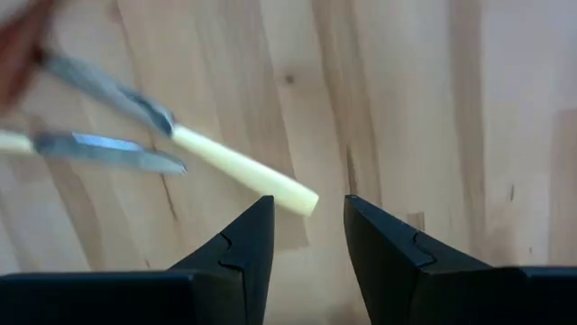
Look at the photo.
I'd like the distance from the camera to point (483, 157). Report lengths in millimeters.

199 millimeters

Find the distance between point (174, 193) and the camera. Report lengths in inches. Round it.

8 inches

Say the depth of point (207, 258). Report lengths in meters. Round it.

0.06 meters

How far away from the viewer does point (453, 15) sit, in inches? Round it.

7 inches

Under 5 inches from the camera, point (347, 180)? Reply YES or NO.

NO

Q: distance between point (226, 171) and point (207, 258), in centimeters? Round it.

14 centimeters

